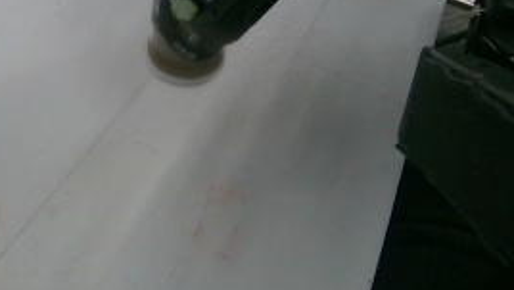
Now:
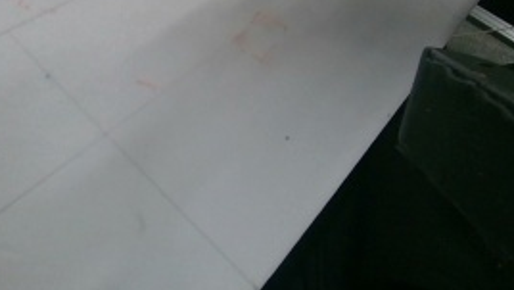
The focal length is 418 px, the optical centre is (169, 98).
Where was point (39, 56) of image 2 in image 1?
out of view
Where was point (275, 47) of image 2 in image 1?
[237, 228]
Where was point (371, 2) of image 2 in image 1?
[322, 125]
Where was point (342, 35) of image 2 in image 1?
[302, 183]
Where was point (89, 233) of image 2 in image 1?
out of view
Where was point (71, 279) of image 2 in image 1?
out of view
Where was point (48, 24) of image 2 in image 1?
out of view
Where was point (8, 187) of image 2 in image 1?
out of view
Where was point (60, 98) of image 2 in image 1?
out of view
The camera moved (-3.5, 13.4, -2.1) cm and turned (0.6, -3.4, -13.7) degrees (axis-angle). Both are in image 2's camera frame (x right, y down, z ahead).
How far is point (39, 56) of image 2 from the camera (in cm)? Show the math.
Match in image 1: out of view, so can't triangulate
Depth ≈ 24.6 cm
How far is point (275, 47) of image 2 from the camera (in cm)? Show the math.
Match in image 1: (237, 228)
Lens distortion: small
Corrected for the turn = (237, 228) rotated by (-0.6, 3.4, 13.7) degrees = (229, 250)
Shift in y = 250 - 47 = 203 px
Pixels from centre = 250 - 98 = 152 px
Depth = (focal length * move down - pixels from centre * move ahead) / shift = (418 * 13.4 - 152 * (-2.1)) / 203 = (5601.2 - (-319.2)) / 203 = 5920.4 / 203 = 29.2 cm
